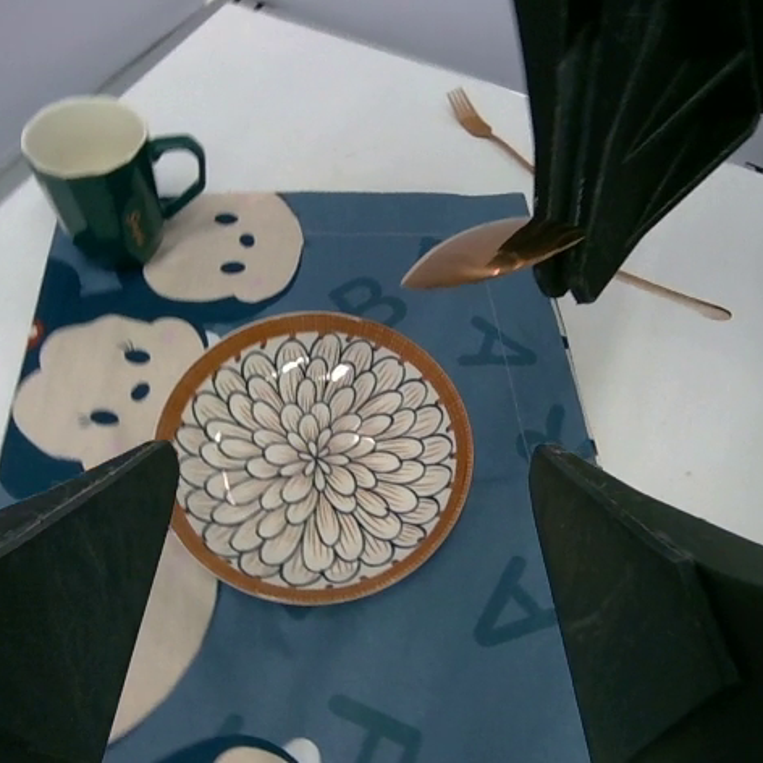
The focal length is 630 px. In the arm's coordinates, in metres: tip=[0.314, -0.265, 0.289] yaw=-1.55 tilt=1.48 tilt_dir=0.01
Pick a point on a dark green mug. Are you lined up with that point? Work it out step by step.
Dark green mug: at (89, 149)
Going straight down, the gripper lands at: (341, 666)
Gap right in the picture ≈ -0.189 m
Gap up in the picture ≈ 0.315 m
Picture right, in the arm's axes = (cos(yaw), sin(yaw)) = (cos(-1.55), sin(-1.55)) = (0.021, -1.000)
Picture up, in the arm's axes = (-sin(yaw), cos(yaw)) = (1.000, 0.021)
Move = gap right × picture right + gap up × picture up = -0.189 × (0.021, -1.000) + 0.315 × (1.000, 0.021) = (0.311, 0.196) m
Goal = tip + move = (0.314, -0.265) + (0.311, 0.196) = (0.625, -0.069) m
Distance to move = √(0.311² + 0.196²) = 0.368 m
Lined up (within 0.02 m)? 0.368 ≥ 0.02, so no
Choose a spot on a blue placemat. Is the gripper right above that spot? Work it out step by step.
Blue placemat: at (438, 670)
Going straight down, the gripper lands at: (341, 666)
Gap right in the picture ≈ 0.058 m
Gap up in the picture ≈ -0.001 m
Picture right, in the arm's axes = (cos(yaw), sin(yaw)) = (cos(-1.55), sin(-1.55)) = (0.021, -1.000)
Picture up, in the arm's axes = (-sin(yaw), cos(yaw)) = (1.000, 0.021)
Move = gap right × picture right + gap up × picture up = 0.058 × (0.021, -1.000) + (-0.001) × (1.000, 0.021) = (0.000, -0.058) m
Goal = tip + move = (0.314, -0.265) + (0.000, -0.058) = (0.314, -0.323) m
Distance to move = √(0.000² + (-0.058)²) = 0.058 m
Lined up (within 0.02 m)? 0.058 ≥ 0.02, so no
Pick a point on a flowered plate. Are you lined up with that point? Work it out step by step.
Flowered plate: at (316, 427)
Going straight down, the gripper lands at: (341, 666)
Gap right in the picture ≈ -0.023 m
Gap up in the picture ≈ 0.153 m
Picture right, in the arm's axes = (cos(yaw), sin(yaw)) = (cos(-1.55), sin(-1.55)) = (0.021, -1.000)
Picture up, in the arm's axes = (-sin(yaw), cos(yaw)) = (1.000, 0.021)
Move = gap right × picture right + gap up × picture up = -0.023 × (0.021, -1.000) + 0.153 × (1.000, 0.021) = (0.153, 0.026) m
Goal = tip + move = (0.314, -0.265) + (0.153, 0.026) = (0.467, -0.239) m
Distance to move = √(0.153² + 0.026²) = 0.155 m
Lined up (within 0.02 m)? 0.155 ≥ 0.02, so no
